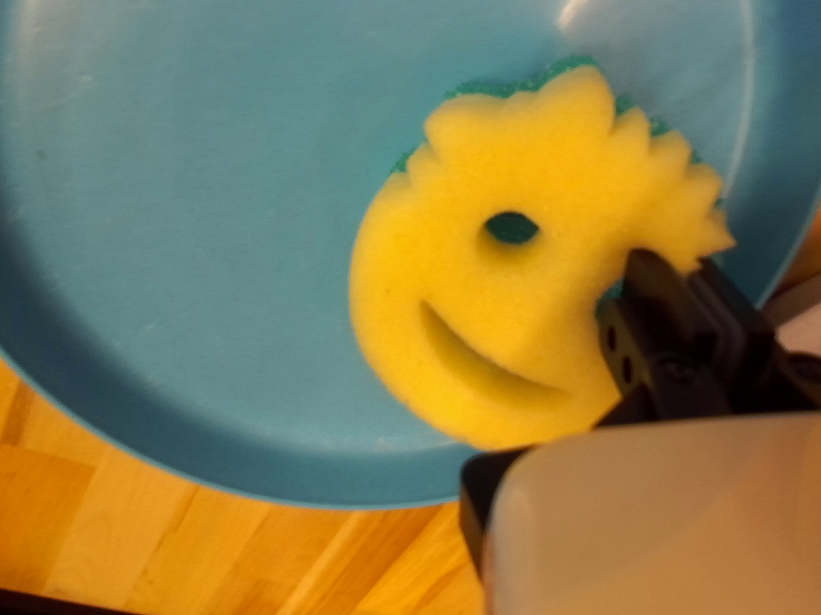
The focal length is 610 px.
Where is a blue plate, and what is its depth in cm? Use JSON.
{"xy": [147, 146], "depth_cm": 17.1}
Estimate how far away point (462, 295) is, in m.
0.154
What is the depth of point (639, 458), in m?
0.074
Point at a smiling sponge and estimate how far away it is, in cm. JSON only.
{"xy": [542, 187], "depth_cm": 14.0}
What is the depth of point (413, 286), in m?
0.153
